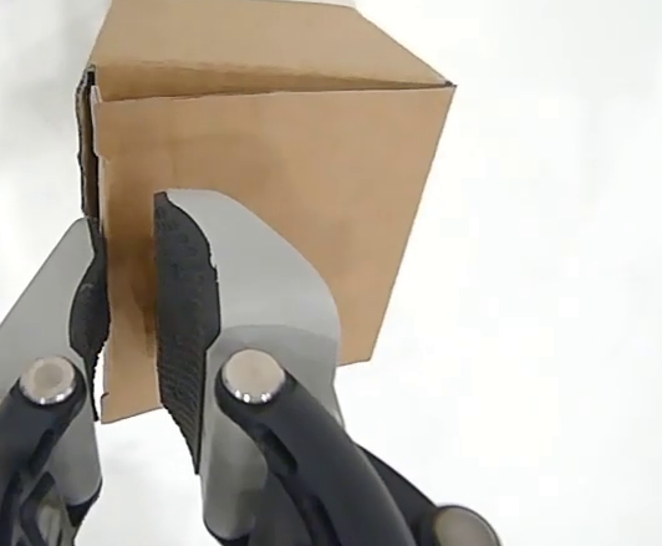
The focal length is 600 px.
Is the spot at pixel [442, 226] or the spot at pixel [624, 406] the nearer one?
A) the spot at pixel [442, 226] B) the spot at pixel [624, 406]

A)

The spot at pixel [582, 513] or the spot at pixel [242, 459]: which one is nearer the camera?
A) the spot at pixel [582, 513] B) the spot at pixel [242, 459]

B)

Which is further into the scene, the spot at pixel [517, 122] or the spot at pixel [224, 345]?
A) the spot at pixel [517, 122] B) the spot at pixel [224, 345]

A)

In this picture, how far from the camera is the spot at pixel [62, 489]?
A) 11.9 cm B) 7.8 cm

B)

